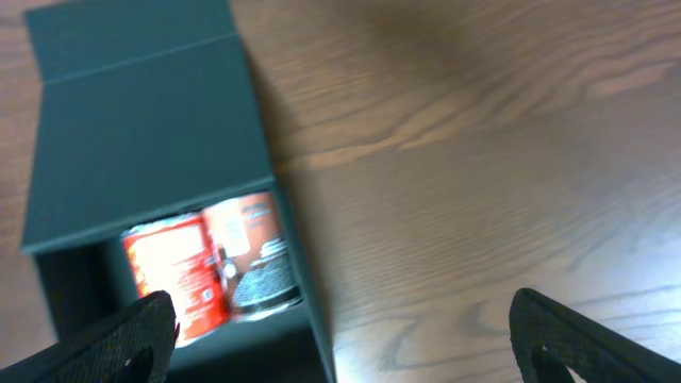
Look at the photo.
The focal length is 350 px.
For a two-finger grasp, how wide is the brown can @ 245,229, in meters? 0.060 meters
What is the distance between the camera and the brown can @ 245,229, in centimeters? 28.4 centimeters
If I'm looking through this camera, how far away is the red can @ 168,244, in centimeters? 28.1 centimeters
